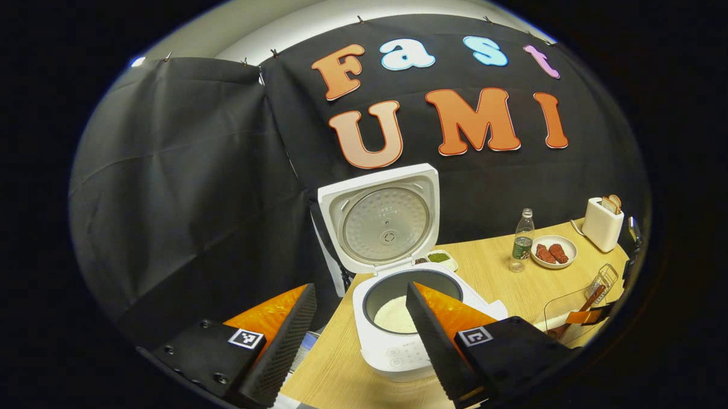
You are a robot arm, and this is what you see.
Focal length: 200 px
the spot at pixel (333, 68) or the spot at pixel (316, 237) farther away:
The spot at pixel (316, 237).
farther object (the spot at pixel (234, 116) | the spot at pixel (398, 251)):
The spot at pixel (234, 116).
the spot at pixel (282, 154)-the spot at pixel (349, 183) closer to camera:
The spot at pixel (349, 183).
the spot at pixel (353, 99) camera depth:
78 cm.
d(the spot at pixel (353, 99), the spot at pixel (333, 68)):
26 cm.
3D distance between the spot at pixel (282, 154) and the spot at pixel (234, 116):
37 cm.
